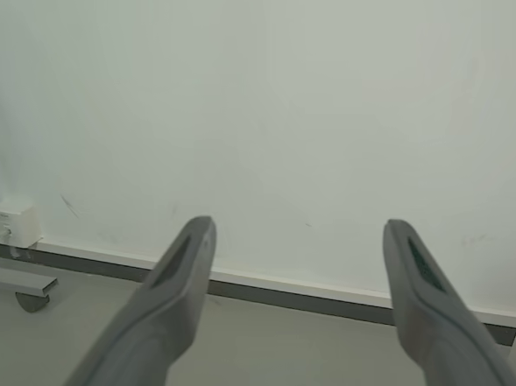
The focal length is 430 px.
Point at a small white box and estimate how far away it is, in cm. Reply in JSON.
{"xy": [15, 212], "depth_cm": 93.3}
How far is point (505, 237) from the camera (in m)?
0.697
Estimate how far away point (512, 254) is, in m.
0.705
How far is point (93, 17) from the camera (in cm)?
73.3
